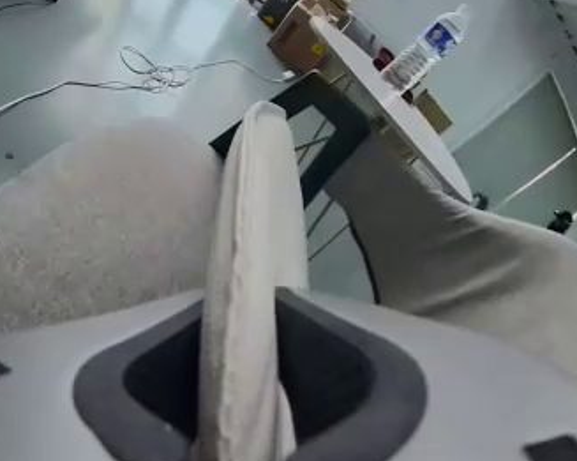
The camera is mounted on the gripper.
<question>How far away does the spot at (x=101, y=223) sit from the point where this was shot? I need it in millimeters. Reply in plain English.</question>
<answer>I'd estimate 215 mm.</answer>
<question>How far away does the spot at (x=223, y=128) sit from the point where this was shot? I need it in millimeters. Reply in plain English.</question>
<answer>I'd estimate 1126 mm.</answer>
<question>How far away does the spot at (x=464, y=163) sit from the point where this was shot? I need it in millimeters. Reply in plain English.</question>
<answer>I'd estimate 3437 mm.</answer>
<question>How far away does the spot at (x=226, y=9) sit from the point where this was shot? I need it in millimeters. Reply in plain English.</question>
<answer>I'd estimate 1849 mm.</answer>
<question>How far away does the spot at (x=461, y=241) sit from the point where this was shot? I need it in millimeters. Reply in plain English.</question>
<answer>I'd estimate 300 mm.</answer>
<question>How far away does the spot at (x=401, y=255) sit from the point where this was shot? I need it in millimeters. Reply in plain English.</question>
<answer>I'd estimate 339 mm.</answer>
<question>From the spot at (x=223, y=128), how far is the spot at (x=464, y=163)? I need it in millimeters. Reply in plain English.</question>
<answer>Around 3693 mm, point to point.</answer>
